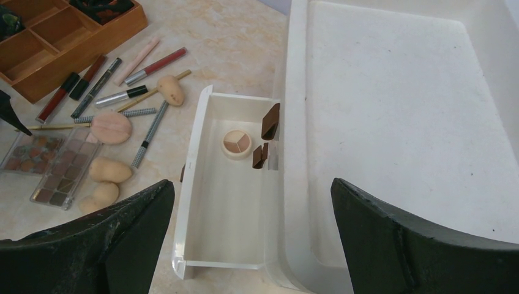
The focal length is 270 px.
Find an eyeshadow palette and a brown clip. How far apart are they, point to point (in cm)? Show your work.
Eyeshadow palette: pixel (54, 191), depth ≈ 38.6 cm
Brown clip: pixel (271, 119), depth ≈ 23.7 cm
Gap in the image plane ≈ 32.5 cm
Depth gap = 38.6 - 23.7 = 14.9 cm
Straight-line distance = sqrt(gap in the image plane^2 + depth gap^2) = sqrt(32.5^2 + 14.9^2) = 35.8 cm
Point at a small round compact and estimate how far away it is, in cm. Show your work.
Location: (237, 142)
Edges: (221, 145), (251, 145)
Size in the image = 251 - 221 = 30 px
Physical size ≈ 4.9 cm
Depth = focal length * physical size / size in the image = 270 * 4.9 / 30 = 44.1 cm
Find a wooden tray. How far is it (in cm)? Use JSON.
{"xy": [40, 45], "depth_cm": 48.1}
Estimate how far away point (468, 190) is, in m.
0.187
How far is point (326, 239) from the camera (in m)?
0.163
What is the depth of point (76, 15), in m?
0.499
